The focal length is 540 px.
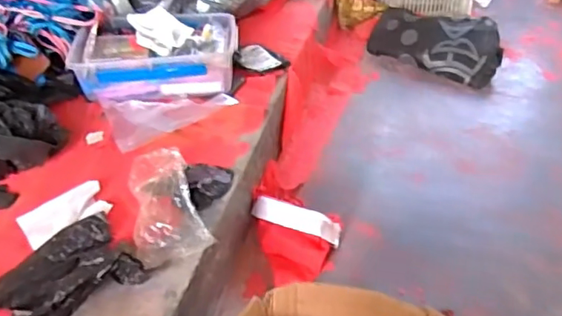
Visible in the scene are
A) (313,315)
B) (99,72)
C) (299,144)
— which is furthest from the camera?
(299,144)

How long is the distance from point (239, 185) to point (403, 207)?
15.70 inches

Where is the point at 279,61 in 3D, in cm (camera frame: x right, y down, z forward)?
(-0.1, -25.4, 142.3)

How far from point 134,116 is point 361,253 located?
589 millimetres

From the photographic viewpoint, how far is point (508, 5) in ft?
7.161

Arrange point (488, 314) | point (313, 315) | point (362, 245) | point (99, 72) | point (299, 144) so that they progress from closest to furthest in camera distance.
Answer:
point (313, 315)
point (488, 314)
point (362, 245)
point (99, 72)
point (299, 144)

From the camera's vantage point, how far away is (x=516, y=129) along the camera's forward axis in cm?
147.5

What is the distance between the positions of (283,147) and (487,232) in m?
0.547

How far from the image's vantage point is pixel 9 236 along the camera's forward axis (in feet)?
3.141

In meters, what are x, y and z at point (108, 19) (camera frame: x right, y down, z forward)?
(-0.452, -0.365, 1.452)

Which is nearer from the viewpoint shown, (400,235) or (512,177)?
(400,235)

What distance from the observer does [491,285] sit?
1035 mm

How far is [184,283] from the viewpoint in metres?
0.864

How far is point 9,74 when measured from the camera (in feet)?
4.231

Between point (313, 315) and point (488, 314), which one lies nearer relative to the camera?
point (313, 315)

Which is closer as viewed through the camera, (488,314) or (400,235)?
(488,314)

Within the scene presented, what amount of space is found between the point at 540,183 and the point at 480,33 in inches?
24.59

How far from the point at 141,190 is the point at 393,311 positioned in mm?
522

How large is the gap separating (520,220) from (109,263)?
0.869m

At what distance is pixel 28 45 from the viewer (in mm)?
1273

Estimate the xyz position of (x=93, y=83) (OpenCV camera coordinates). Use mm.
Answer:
(-434, -173, 1280)

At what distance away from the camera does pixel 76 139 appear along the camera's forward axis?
115.8 cm

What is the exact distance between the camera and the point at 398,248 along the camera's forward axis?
44.19 inches
